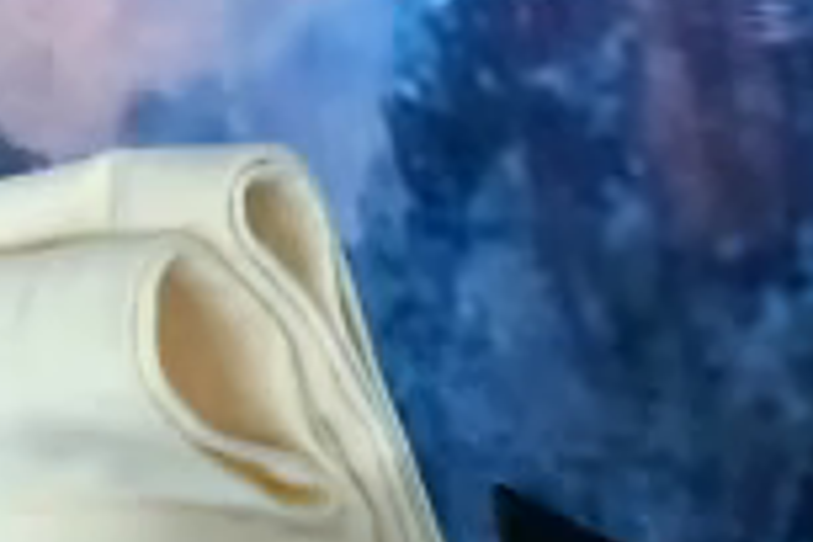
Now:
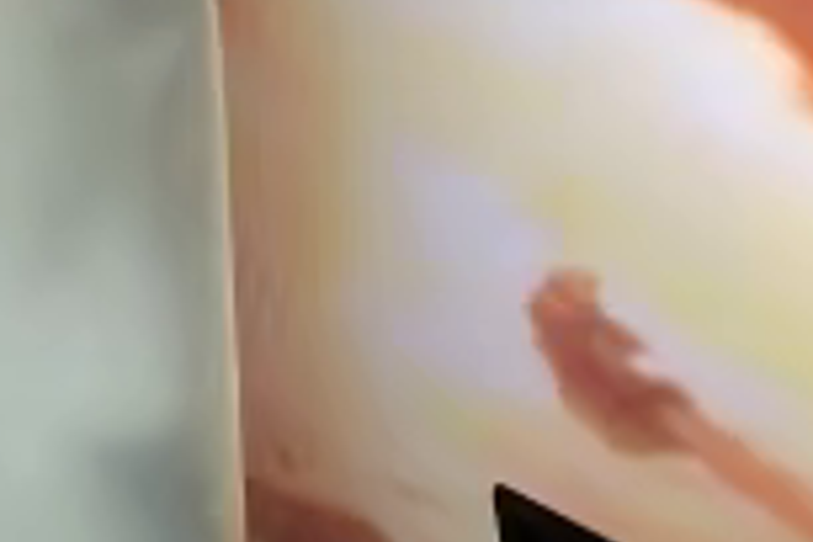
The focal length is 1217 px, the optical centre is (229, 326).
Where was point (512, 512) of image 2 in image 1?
on the gripper
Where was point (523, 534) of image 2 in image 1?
on the gripper
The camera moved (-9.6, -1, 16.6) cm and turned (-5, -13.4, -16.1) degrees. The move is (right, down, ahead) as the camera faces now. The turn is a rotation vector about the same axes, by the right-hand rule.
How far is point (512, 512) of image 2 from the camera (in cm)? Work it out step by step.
In image 1: it moves with the camera, so can't triangulate
Estimated depth ≈ 18.1 cm
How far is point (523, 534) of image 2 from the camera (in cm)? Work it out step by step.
In image 1: it moves with the camera, so can't triangulate
Estimated depth ≈ 17.2 cm
